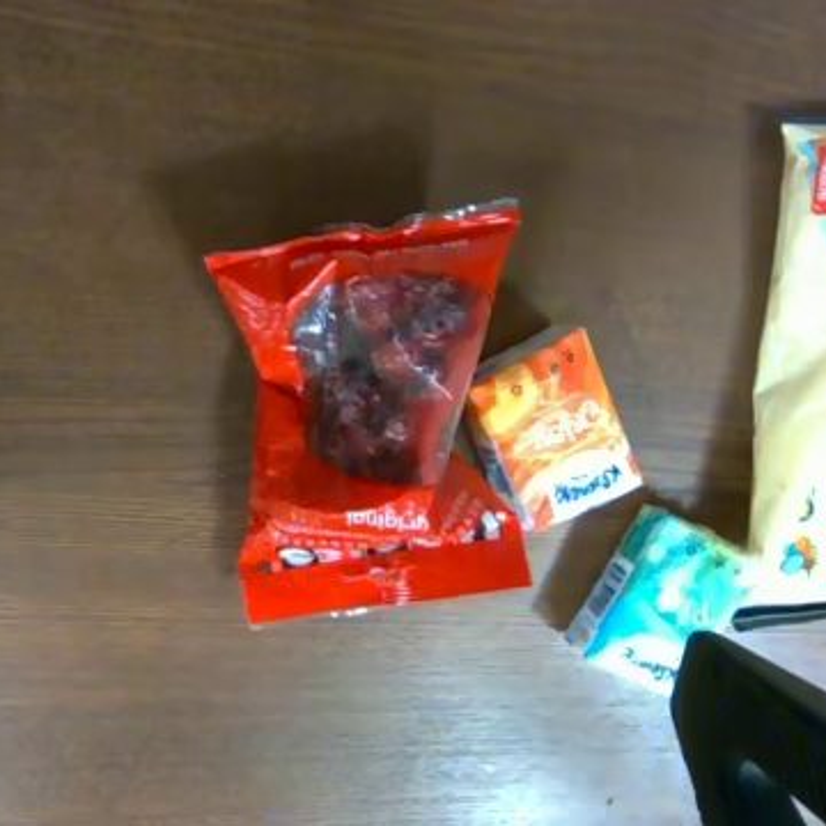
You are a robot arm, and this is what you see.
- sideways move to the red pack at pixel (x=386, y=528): Right: 3 cm.
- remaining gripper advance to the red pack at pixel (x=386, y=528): 15 cm.
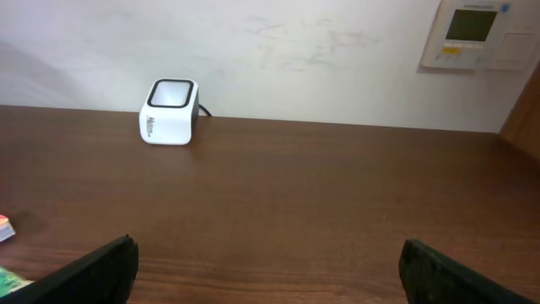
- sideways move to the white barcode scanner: Left: 17 cm.
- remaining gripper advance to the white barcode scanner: 39 cm.
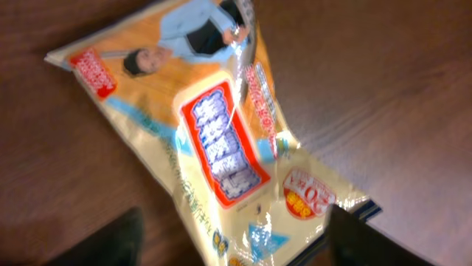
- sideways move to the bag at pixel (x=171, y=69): Left: 4 cm.
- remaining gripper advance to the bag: 7 cm.
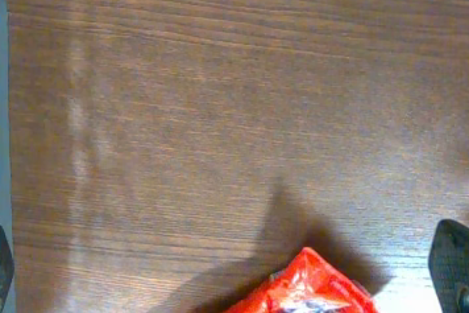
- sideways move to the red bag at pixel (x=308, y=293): Right: 6 cm.
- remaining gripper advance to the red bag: 12 cm.
